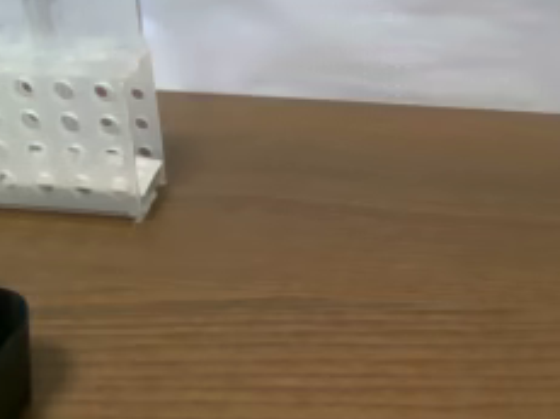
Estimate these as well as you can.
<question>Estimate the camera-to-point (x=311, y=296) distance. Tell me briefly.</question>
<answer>It's 41.1 cm away.</answer>
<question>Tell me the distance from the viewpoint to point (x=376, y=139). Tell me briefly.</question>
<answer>Roughly 56.9 cm from the viewpoint.</answer>
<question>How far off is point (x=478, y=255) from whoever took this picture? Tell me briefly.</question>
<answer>Point (x=478, y=255) sits about 43.7 cm away.</answer>
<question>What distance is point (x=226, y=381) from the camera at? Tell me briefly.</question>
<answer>Roughly 35.7 cm.</answer>
